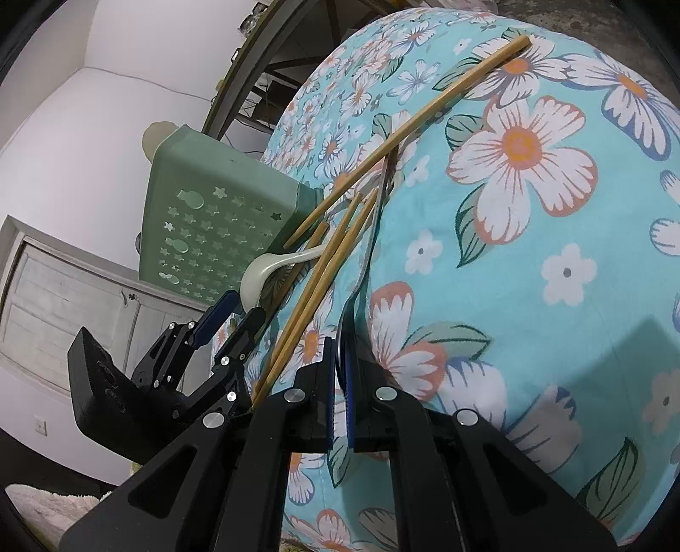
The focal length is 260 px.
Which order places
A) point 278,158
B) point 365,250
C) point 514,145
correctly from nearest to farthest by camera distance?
point 514,145 → point 365,250 → point 278,158

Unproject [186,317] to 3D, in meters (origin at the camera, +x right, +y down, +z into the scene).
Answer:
(-1.002, 0.246, 1.527)

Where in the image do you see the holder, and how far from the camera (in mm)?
(203, 229), 199 mm

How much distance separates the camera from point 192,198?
17.2 centimetres

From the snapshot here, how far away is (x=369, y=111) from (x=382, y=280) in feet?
0.510

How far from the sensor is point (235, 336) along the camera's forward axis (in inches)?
7.01

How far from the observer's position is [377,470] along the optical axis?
8.7cm

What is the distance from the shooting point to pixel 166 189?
0.160m

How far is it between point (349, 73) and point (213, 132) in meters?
0.767

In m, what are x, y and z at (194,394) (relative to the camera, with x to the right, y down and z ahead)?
(-0.102, 0.082, 0.156)

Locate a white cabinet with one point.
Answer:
(63, 297)

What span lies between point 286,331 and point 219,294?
141mm

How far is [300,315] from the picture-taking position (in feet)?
0.551

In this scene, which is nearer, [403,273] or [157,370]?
[403,273]

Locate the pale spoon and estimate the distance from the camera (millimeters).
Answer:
(263,272), 189 millimeters

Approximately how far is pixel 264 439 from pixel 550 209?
110 millimetres

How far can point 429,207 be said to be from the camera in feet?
0.354

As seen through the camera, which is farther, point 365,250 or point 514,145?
point 365,250

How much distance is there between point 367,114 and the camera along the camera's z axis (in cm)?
18.8

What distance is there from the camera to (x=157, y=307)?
1.412m
